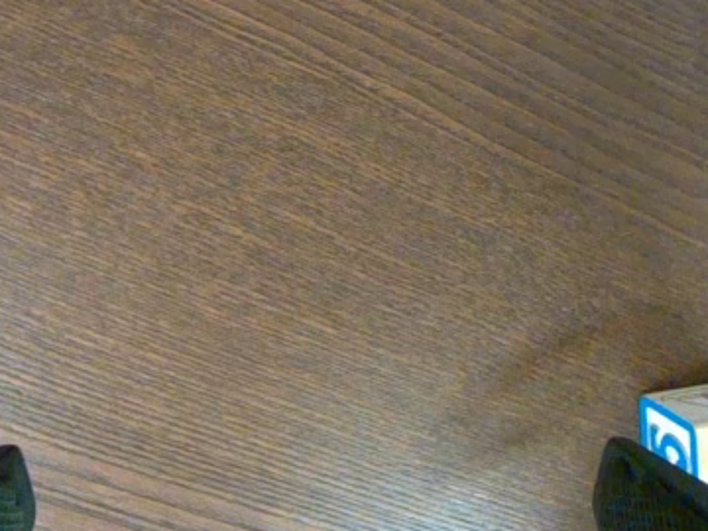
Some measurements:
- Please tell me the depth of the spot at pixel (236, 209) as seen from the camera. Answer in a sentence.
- Looking through the camera, the spot at pixel (236, 209) is about 20.4 cm away.
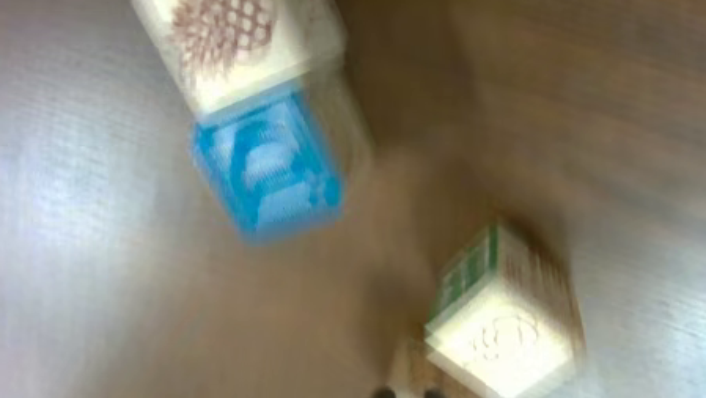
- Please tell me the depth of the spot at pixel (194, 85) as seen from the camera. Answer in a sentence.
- Looking through the camera, the spot at pixel (194, 85) is about 12.0 cm away.
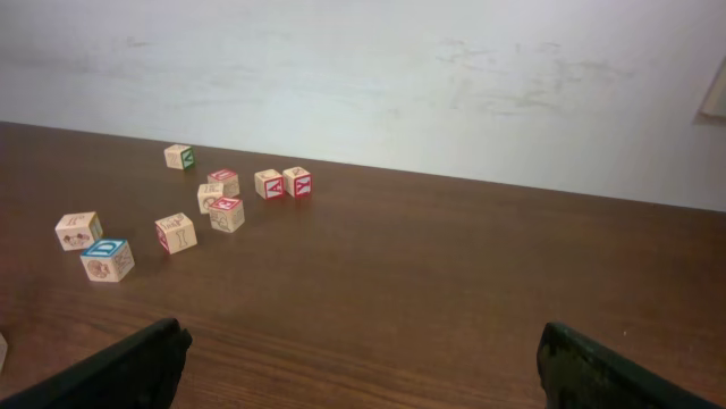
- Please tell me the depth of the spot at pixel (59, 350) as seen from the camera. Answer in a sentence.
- Looking through the camera, the spot at pixel (59, 350) is about 28.8 cm away.
